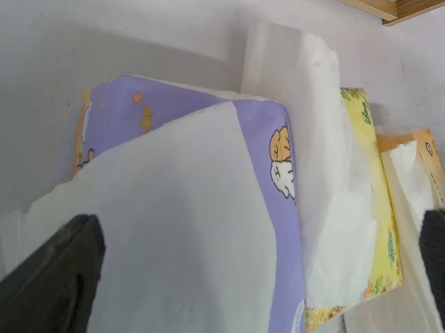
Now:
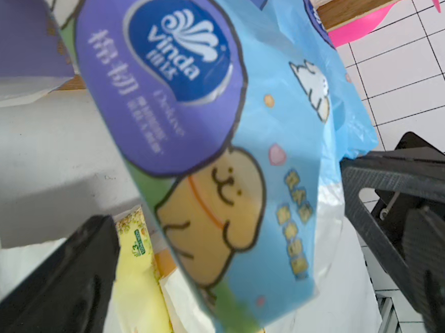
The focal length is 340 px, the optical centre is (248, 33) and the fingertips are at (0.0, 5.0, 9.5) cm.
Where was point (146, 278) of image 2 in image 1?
[373, 143]
